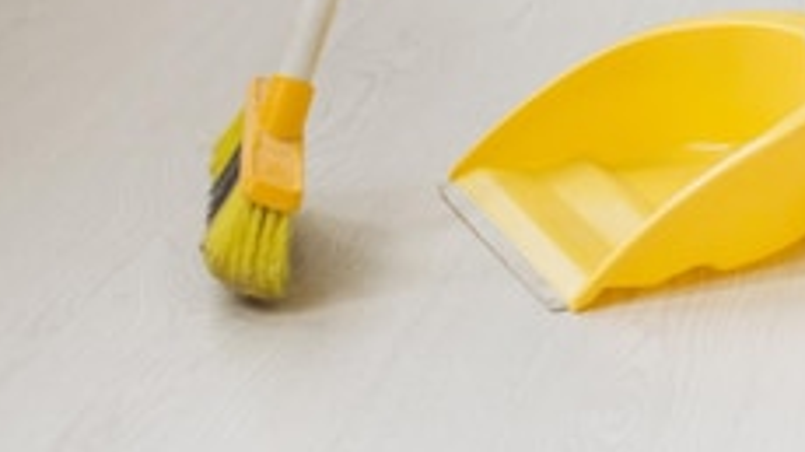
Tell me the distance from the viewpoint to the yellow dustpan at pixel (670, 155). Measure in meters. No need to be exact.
Approximately 2.77 m.
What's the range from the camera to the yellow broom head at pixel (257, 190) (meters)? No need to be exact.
Approximately 2.59 m.
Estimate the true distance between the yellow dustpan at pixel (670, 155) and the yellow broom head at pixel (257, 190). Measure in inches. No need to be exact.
Approximately 11 in.
